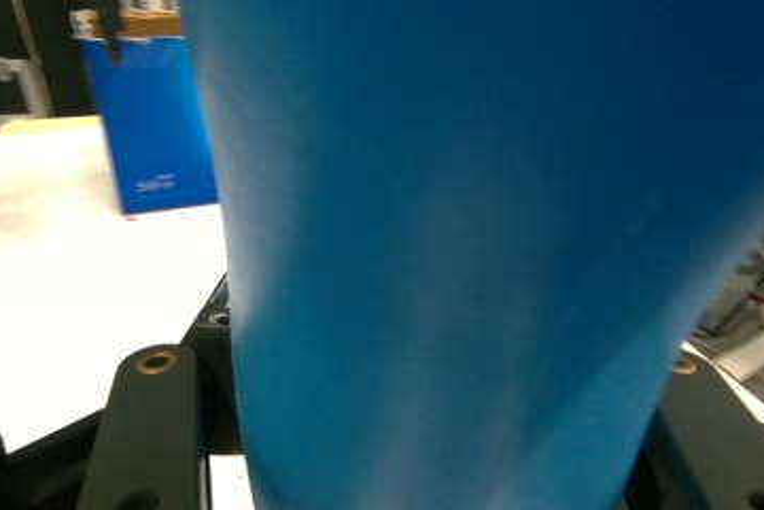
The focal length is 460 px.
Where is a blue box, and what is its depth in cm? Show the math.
Pixel: (153, 117)
Endpoints: (132, 38), (169, 206)
Size in the image = √((169 - 132)² + (206 - 38)²) = 172 px
Actual size ≈ 15.4 cm
Distance = focal length × actual size / size in the image = 460 × 15.4 / 172 = 41.2 cm
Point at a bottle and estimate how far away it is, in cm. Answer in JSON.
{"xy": [463, 232], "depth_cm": 4.3}
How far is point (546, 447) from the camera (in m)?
0.058
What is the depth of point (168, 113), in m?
0.414
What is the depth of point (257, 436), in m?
0.073
